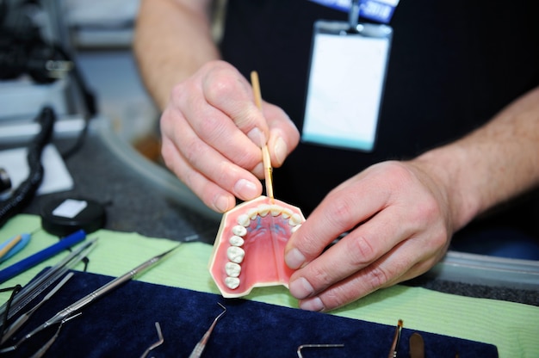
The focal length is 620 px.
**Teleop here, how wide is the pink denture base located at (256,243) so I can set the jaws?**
61 mm.

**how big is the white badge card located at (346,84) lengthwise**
112 mm.

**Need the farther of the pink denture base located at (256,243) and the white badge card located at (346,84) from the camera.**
The white badge card.

